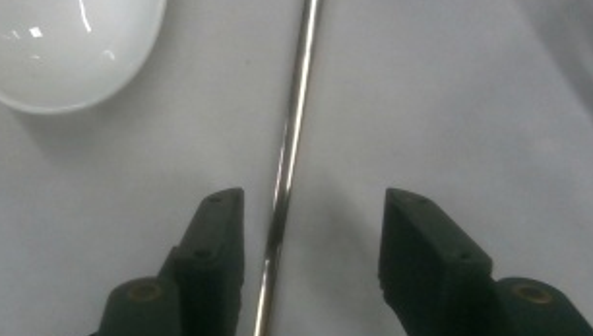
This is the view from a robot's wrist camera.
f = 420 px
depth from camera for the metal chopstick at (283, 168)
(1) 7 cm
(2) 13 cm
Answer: (2) 13 cm
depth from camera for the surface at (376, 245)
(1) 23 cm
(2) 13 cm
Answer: (2) 13 cm
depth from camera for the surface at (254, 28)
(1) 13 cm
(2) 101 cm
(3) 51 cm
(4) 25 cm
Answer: (1) 13 cm
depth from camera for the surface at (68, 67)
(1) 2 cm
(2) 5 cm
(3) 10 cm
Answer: (3) 10 cm
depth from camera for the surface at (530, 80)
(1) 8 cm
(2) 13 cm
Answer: (2) 13 cm
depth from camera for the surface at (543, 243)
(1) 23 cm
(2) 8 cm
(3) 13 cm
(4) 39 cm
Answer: (3) 13 cm
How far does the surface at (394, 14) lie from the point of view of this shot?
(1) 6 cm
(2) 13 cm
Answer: (2) 13 cm
